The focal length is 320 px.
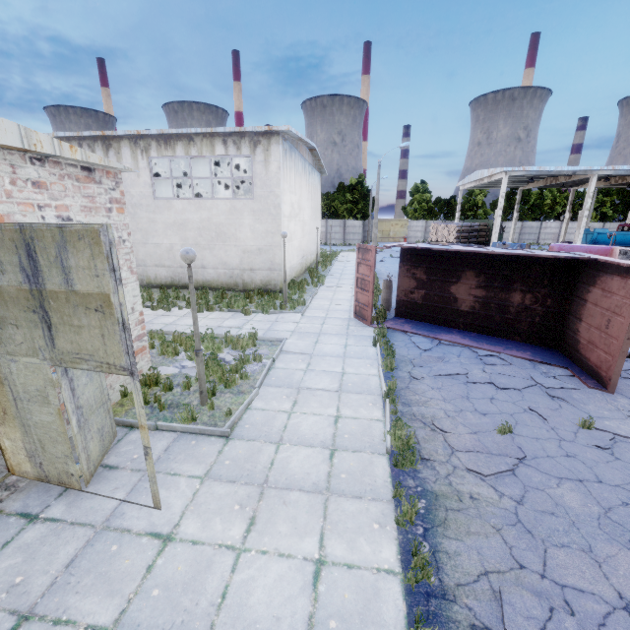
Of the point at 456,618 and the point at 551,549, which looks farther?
the point at 551,549

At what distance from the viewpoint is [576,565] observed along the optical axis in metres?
3.87

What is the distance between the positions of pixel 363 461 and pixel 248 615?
2.73 metres

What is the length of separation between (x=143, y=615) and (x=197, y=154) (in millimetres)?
17431

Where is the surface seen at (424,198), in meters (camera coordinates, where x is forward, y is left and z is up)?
(61.47, -21.42, 22.76)

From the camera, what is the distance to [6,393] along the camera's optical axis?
4441 mm

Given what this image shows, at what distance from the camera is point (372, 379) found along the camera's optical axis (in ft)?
27.2

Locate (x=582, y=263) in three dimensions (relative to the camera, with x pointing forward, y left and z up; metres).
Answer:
(9.02, -7.65, 1.48)

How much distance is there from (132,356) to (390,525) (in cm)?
406

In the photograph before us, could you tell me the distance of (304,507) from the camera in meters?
4.61

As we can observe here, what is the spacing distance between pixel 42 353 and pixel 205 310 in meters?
10.3

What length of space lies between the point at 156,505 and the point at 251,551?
151cm

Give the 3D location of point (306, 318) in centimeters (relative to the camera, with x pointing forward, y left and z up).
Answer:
(1324, 35, -14)

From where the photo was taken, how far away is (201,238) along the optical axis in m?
17.2

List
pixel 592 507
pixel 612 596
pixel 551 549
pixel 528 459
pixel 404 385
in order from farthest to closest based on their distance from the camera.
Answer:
pixel 404 385, pixel 528 459, pixel 592 507, pixel 551 549, pixel 612 596

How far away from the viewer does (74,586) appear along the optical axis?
3.61 metres

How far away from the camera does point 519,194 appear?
128 feet

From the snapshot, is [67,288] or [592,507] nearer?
[67,288]

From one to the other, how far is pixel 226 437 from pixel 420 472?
3.56 m

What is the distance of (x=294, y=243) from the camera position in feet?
65.4

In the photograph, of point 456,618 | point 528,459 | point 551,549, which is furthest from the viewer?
point 528,459

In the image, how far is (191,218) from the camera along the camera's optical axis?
16922mm

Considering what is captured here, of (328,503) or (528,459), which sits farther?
(528,459)
